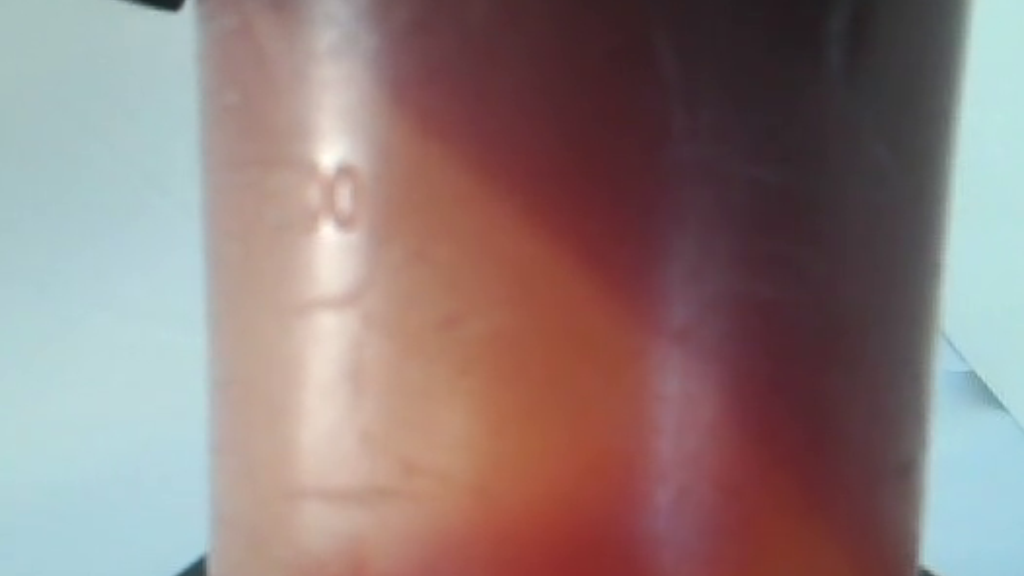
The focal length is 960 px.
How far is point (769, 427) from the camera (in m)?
0.077
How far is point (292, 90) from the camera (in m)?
0.075
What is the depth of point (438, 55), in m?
0.071
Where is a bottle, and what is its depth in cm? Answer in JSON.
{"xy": [565, 440], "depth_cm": 7.5}
